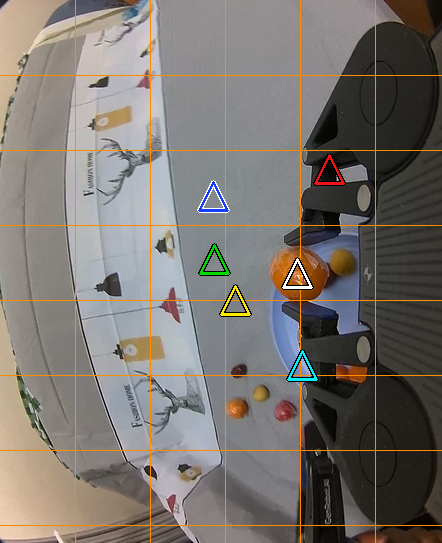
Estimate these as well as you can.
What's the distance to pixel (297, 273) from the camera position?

0.134 metres

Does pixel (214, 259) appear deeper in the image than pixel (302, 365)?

Yes

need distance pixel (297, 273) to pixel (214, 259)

0.307 metres

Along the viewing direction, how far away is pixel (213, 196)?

0.414 metres

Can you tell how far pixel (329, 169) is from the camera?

0.088 metres

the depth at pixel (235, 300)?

0.410 metres

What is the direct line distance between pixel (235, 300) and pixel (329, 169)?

0.334 metres

